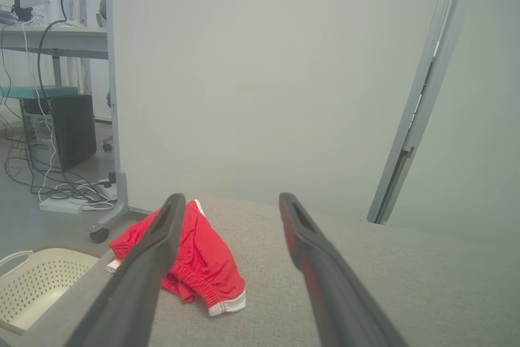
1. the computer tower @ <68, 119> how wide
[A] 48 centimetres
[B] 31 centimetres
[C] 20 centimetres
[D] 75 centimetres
A
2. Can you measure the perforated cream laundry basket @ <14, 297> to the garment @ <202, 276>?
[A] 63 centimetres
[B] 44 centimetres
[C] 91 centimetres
A
